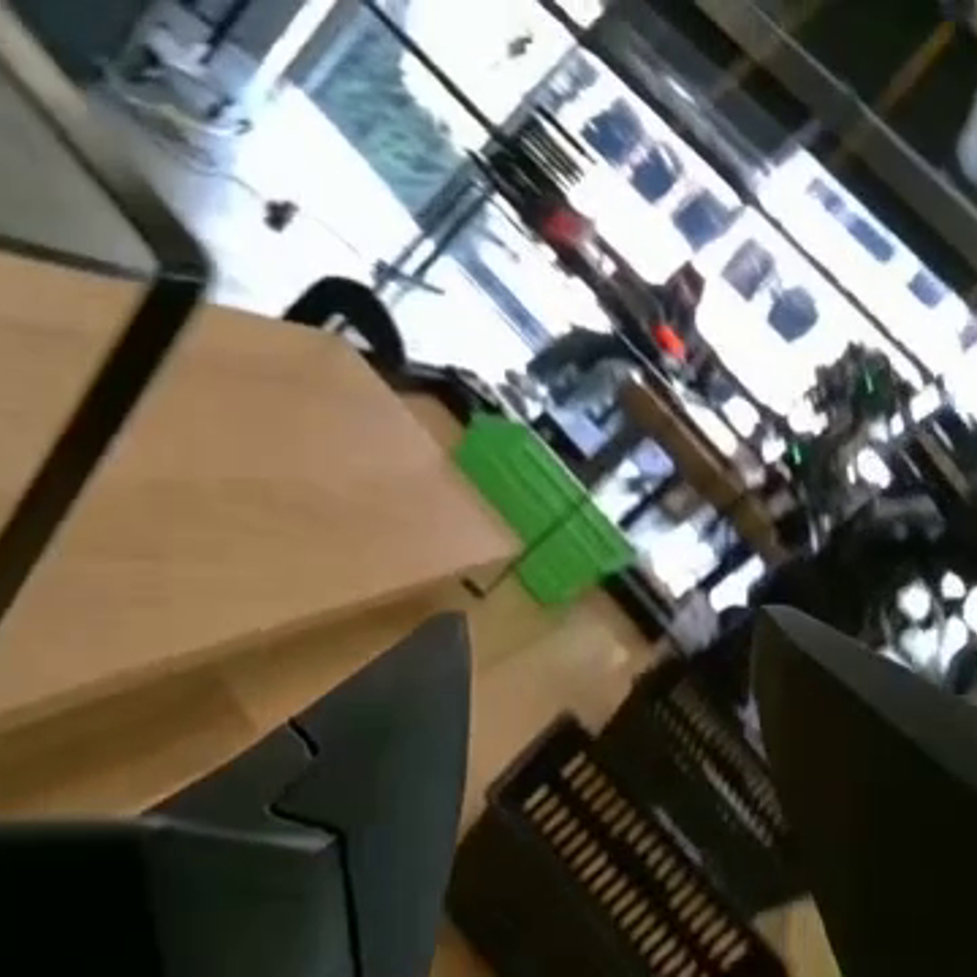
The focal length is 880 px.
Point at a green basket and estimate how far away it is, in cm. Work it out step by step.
Location: (535, 516)
Opposite edges: (467, 424), (593, 587)
Size in pixels = √((593 - 467)² + (587 - 424)²) = 206 px
True size ≈ 15.1 cm
Distance = focal length · true size / size in pixels = 880 · 15.1 / 206 = 64.5 cm
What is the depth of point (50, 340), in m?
0.32
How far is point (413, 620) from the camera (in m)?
0.49
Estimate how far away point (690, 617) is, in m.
0.81
